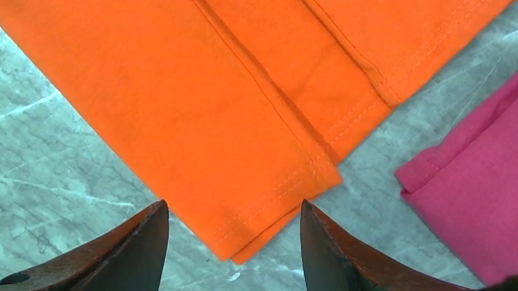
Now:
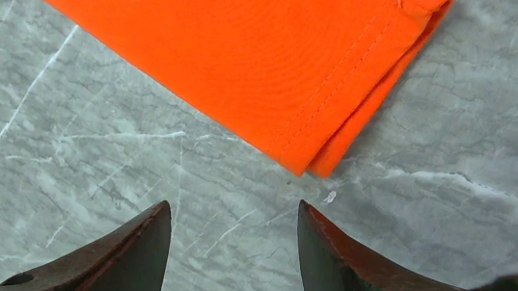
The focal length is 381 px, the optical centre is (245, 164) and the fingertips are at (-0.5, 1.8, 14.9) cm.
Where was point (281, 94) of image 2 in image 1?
[224, 202]
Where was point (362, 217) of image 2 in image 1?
out of view
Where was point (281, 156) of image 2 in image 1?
[213, 243]
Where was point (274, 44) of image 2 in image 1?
[227, 167]
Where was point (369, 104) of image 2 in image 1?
[280, 223]
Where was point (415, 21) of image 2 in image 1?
[319, 186]
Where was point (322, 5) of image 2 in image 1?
[266, 154]
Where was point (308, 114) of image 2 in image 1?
[240, 221]
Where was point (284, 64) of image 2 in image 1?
[231, 182]
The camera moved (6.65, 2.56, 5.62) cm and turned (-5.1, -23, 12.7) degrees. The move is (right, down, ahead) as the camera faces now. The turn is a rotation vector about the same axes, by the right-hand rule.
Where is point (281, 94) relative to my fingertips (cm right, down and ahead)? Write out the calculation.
Same point in image 1: (224, 202)
Lens distortion: small
Corrected for the turn = (224, 202) rotated by (5.1, 23, -12.7) degrees = (387, 155)
Parallax in x = 387 − 281 = 106 px
Pixels from centre = 387 − 245 = 142 px
Depth = (focal length × move right − pixels from centre × move ahead) ÷ parallax = (381 × 6.65 − 142 × 5.62) ÷ 106 = (2533.65 − 798.04) ÷ 106 = 1735.61 ÷ 106 = 16.4 cm
Right of the camera = (x − centre x) × depth ÷ focal length = (281 − 245) × 16.4 ÷ 381 = 1.5 cm
Down from the camera = (y − centre y) × depth ÷ focal length = (94 − 164) × 16.4 ÷ 381 = -3.0 cm
From the fingertips = (right, down, depth) − fingertips = (1.5, -3.0, 16.4) − (-0.5, 1.8, 14.9) = (2.0, -4.8, 1.5) cm
Between the fingers? no
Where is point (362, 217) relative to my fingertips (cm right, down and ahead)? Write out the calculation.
Same point in image 1: out of view, so can't triangulate
Depth by eye ≈ 18.2 cm
Right of the camera = (x − centre x) × depth ÷ focal length = (362 − 245) × 18.2 ÷ 381 = 5.6 cm
Down from the camera = (y − centre y) × depth ÷ focal length = (217 − 164) × 18.2 ÷ 381 = 2.5 cm
From the fingertips = (right, down, depth) − fingertips = (5.6, 2.5, 18.2) − (-0.5, 1.8, 14.9) = (6.1, 0.7, 3.3) cm
Between the fingers? no
